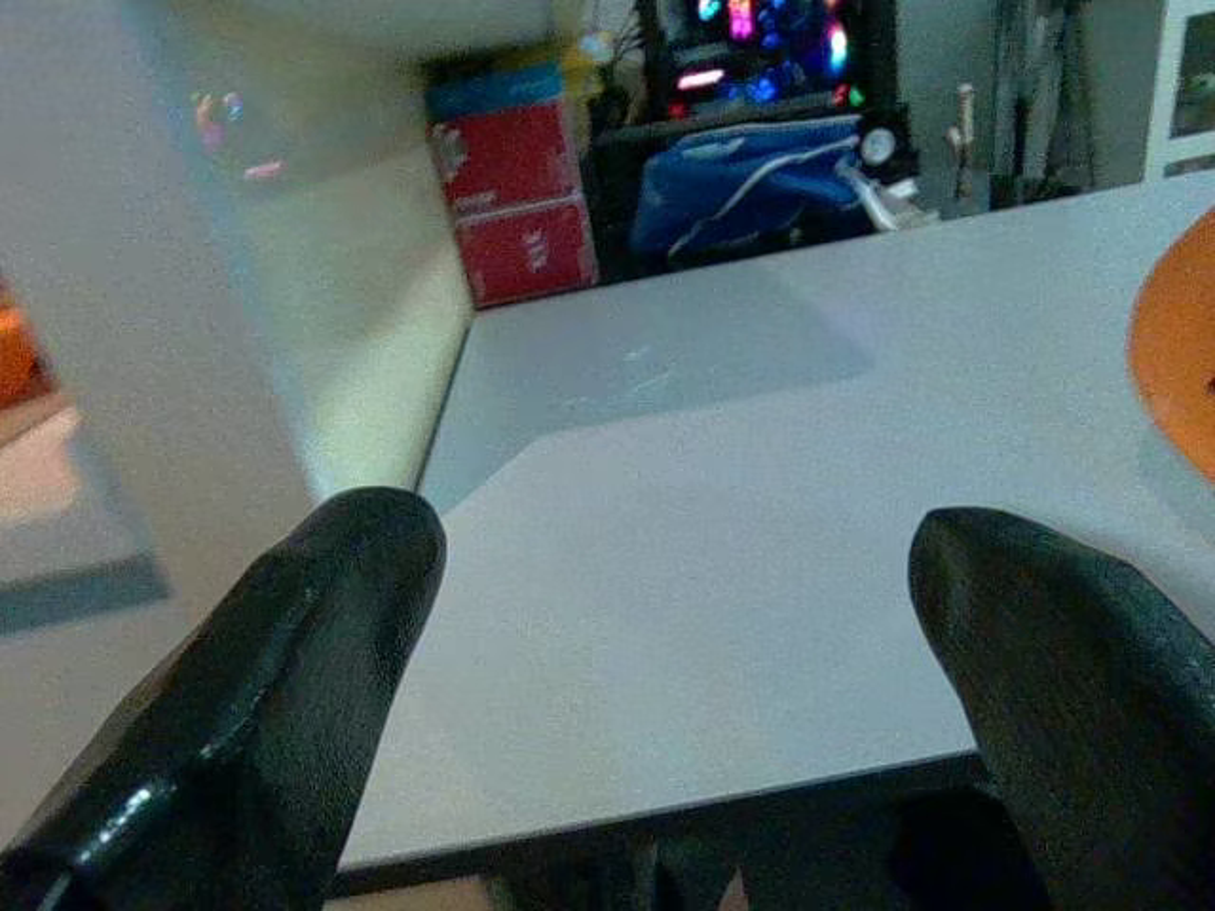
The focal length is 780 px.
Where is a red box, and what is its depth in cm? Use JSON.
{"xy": [528, 251], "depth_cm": 79.5}
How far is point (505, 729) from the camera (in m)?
0.27
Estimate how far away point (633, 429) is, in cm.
47.7
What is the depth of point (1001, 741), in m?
0.08
